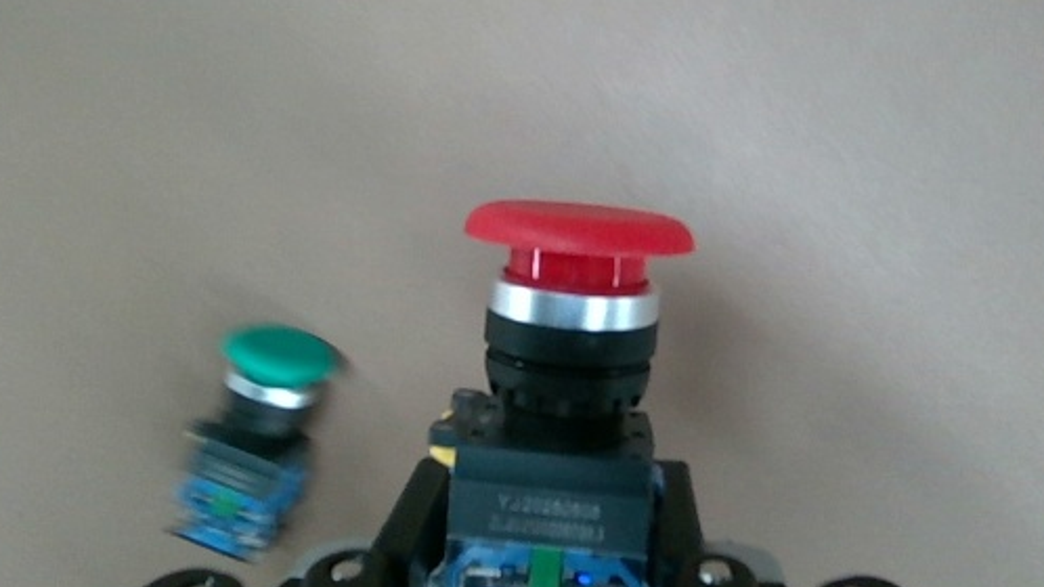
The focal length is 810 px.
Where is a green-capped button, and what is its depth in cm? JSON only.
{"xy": [277, 357], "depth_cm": 28.6}
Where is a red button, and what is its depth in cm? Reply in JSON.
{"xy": [571, 248], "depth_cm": 12.6}
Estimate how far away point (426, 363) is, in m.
0.306
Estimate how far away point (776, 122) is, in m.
0.288
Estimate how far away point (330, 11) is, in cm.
30.9
